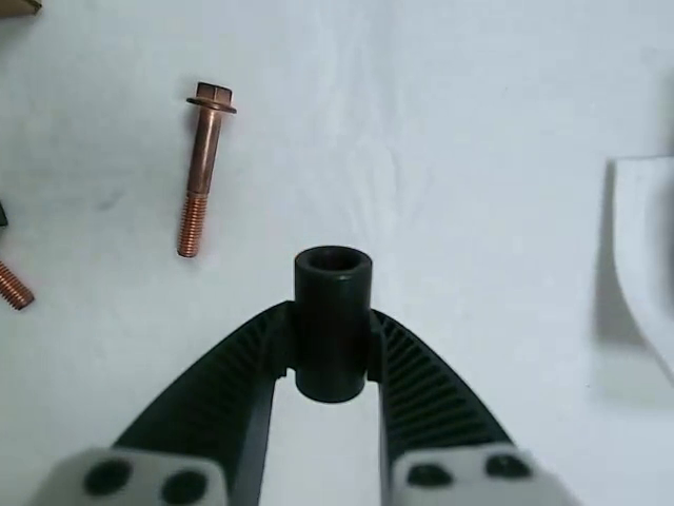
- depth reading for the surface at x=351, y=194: 214 mm.
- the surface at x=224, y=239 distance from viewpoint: 215 mm.
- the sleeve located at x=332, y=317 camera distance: 118 mm.
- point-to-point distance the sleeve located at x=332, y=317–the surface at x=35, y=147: 171 mm.
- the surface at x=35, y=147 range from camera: 208 mm.
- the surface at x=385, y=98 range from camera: 208 mm.
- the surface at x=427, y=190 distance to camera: 214 mm.
